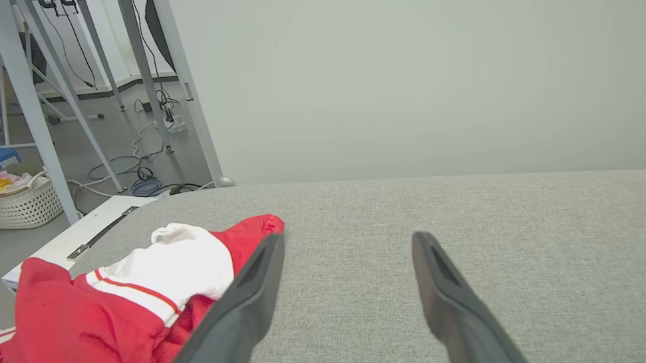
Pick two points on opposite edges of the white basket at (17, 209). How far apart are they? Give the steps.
True span ≈ 12.3 cm
Opposite edges: (12, 194), (24, 228)
Span in the image = √((24 − 12)² + (228 − 194)²) = 36 px
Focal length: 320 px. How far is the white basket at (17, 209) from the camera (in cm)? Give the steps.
Depth = focal length × true span / span in the image = 320 × 12.3 / 36 = 109.3 cm
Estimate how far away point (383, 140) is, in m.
0.670
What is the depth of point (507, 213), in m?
0.359
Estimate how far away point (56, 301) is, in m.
0.220
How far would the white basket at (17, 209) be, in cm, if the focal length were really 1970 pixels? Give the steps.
Depth = focal length × true span / span in the image = 1970 × 12.3 / 36 = 673.1 cm
